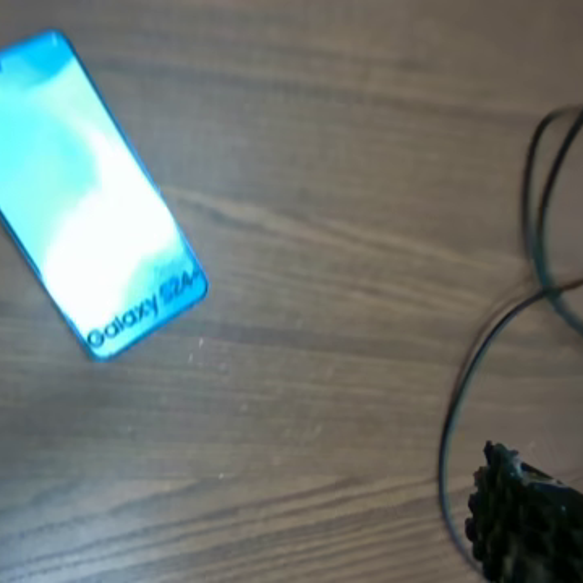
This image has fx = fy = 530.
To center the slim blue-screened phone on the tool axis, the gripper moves 0.082 m to the left and 0.000 m up.
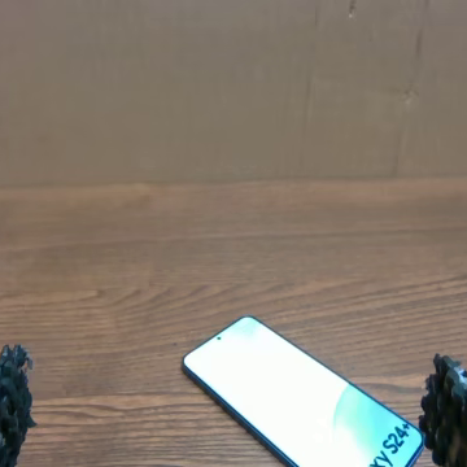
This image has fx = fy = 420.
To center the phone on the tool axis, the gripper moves 0.054 m to the right and 0.154 m down.
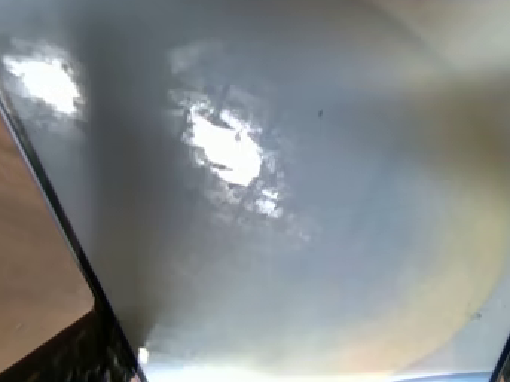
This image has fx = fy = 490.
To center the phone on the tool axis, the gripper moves 0.001 m to the left and 0.052 m up.
